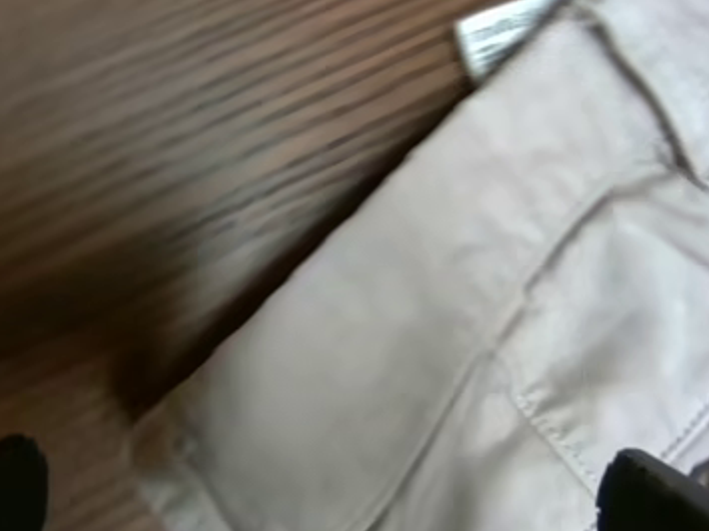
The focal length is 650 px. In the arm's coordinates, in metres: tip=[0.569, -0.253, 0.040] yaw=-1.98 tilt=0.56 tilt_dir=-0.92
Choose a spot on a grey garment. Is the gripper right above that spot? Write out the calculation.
Grey garment: at (648, 268)
Where the gripper would land: (266, 411)
Gap right in the image ≈ 0.087 m
Gap up in the image ≈ 0.030 m
Image right, in the arm's axes = (cos(yaw), sin(yaw)) = (cos(-1.98), sin(-1.98)) = (-0.398, -0.917)
Image up, in the arm's axes = (-sin(yaw), cos(yaw)) = (0.917, -0.398)
Move = gap right × image right + gap up × image up = 0.087 × (-0.398, -0.917) + 0.030 × (0.917, -0.398) = (-0.007, -0.092) m
New position = tip + move = (0.569, -0.253) + (-0.007, -0.092) = (0.562, -0.345) m
Distance to move = √((-0.007)² + (-0.092)²) = 0.092 m
Lined up (within 0.02 m)? 0.092 ≥ 0.02, so no
